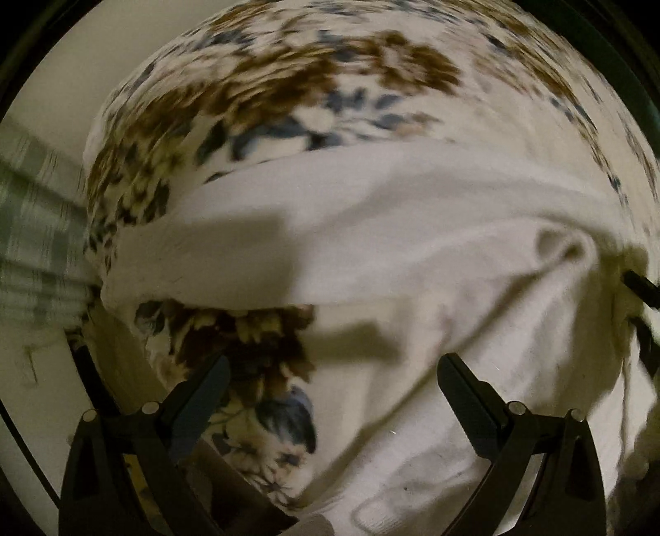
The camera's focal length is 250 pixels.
- measured depth of the floral blanket @ column 288, row 74 (cm): 21.4
- more distant of pixel column 347, row 139 / pixel column 362, row 405: pixel column 347, row 139
- pixel column 318, row 168 camera depth (cm): 18.7
